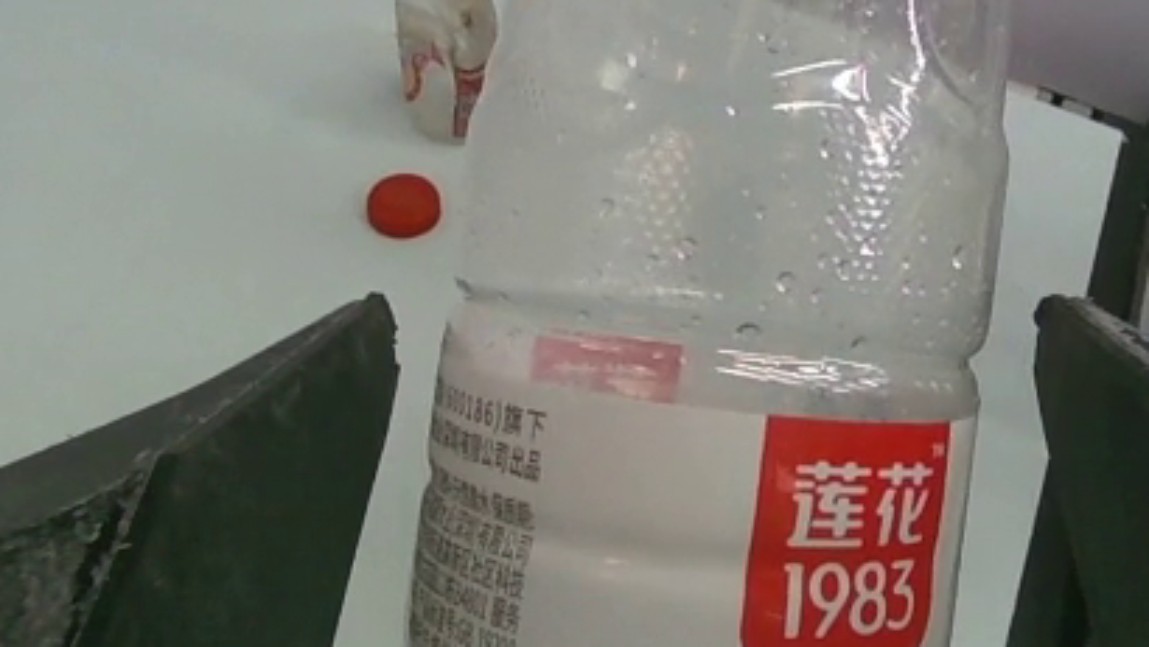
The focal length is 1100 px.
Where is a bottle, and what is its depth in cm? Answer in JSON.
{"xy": [704, 427], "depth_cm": 10.7}
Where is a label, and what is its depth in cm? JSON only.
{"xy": [679, 609], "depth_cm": 10.7}
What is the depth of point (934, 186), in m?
0.126
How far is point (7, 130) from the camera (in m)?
0.616
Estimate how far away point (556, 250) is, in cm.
11.6
